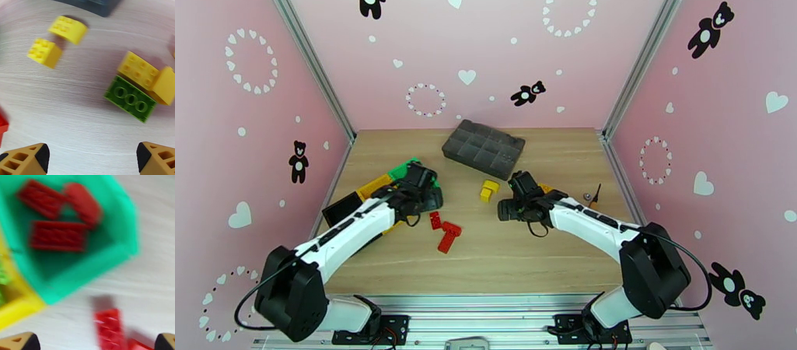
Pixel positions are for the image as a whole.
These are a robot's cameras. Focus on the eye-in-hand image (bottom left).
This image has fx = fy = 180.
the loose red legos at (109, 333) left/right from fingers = right by 1.5 cm
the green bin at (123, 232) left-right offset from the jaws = right by 2.8 cm
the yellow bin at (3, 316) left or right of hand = left
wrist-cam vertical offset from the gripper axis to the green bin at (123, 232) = up by 2.3 cm
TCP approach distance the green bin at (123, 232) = 12.1 cm
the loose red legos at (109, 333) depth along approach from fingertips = 7.2 cm
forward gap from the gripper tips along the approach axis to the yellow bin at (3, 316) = 5.6 cm
